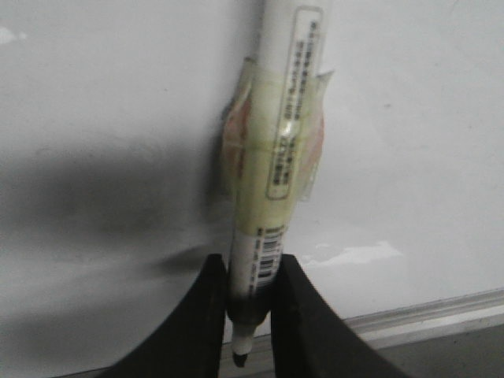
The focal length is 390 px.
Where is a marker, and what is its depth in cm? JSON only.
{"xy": [272, 138], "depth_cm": 8.6}
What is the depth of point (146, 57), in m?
0.103
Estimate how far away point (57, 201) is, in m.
0.122
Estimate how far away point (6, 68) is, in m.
0.101
